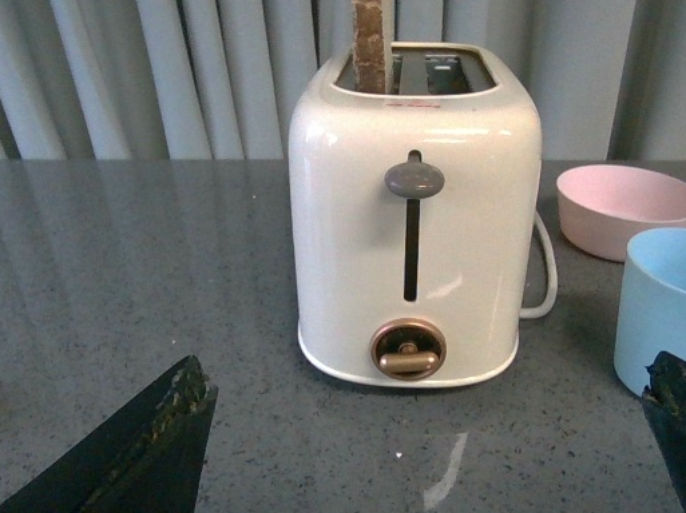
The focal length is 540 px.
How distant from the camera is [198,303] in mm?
387

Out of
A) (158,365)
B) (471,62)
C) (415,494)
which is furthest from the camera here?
(471,62)

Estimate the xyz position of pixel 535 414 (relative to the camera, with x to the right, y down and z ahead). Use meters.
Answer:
(0.105, 0.086, 0.285)

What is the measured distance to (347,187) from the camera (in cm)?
23.5

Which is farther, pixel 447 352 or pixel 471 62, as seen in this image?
pixel 471 62

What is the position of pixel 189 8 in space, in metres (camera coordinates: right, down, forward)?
(-0.159, -0.256, 0.554)

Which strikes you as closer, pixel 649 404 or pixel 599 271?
pixel 649 404

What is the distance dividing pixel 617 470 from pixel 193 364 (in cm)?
24.0

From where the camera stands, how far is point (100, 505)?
6.8cm

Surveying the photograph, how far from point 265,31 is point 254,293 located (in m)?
0.318

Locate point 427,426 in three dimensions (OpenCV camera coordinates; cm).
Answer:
(4.5, 9.0, 28.1)

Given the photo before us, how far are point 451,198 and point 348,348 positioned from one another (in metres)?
0.097

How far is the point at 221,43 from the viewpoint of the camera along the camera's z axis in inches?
22.73

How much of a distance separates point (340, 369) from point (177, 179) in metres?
0.384

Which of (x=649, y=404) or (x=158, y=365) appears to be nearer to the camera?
(x=649, y=404)

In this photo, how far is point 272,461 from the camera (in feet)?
0.873

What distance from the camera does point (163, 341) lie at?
352 mm

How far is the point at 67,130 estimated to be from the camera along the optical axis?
66.8 cm

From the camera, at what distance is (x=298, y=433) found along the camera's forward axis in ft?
0.920

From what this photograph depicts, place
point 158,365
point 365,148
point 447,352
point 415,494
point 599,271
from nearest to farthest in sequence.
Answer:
1. point 365,148
2. point 415,494
3. point 447,352
4. point 158,365
5. point 599,271

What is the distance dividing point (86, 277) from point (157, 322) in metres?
0.097

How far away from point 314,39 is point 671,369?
1.831 ft

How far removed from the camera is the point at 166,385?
0.088 metres
